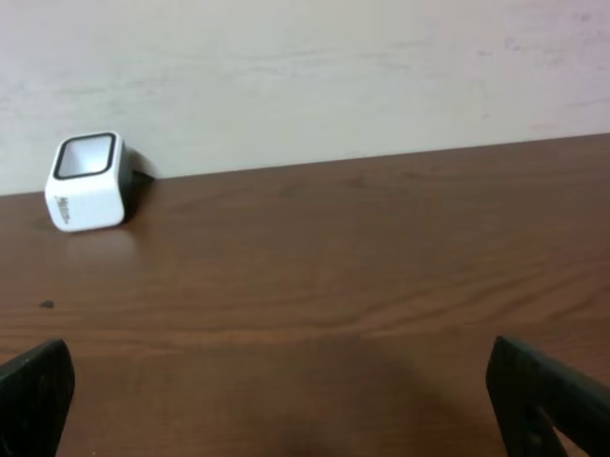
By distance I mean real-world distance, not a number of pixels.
What is the Euclidean distance between the point at (x=112, y=396) and the point at (x=372, y=291)?
223 mm.
Going by depth from the camera, is the point at (x=392, y=51) the nearer one relative to the point at (x=112, y=396)? Write 1 for yes and 0 for no.
0
Is the point at (x=9, y=28) less than 1100 mm away from where the picture was taken? Write 1 for yes and 0 for no.
1
Please determine how far apart the point at (x=299, y=338) and the point at (x=524, y=52) are.
473 mm.
does the point at (x=372, y=291) sit closer to the lens than the point at (x=524, y=52) does
Write 1 for yes and 0 for no.
1
Can you tell how far the point at (x=299, y=338) is from the camera?
324 mm.
Roughly how far is the point at (x=392, y=51) from the point at (x=198, y=344) in the actual scene?
425 mm.
